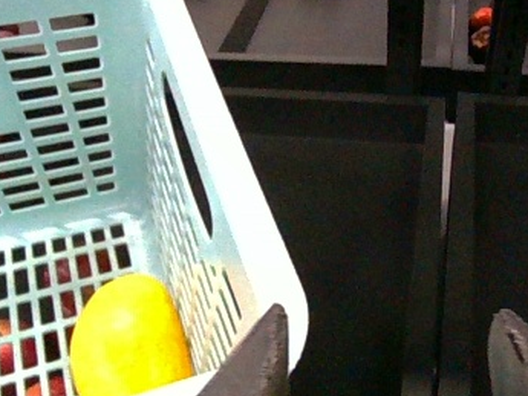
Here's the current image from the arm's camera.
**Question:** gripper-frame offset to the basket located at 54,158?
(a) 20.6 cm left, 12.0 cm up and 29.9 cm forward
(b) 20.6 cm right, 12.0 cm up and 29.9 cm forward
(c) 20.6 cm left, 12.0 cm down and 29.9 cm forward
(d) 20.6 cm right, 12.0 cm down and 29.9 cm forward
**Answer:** c

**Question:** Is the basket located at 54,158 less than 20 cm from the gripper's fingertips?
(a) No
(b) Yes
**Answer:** a

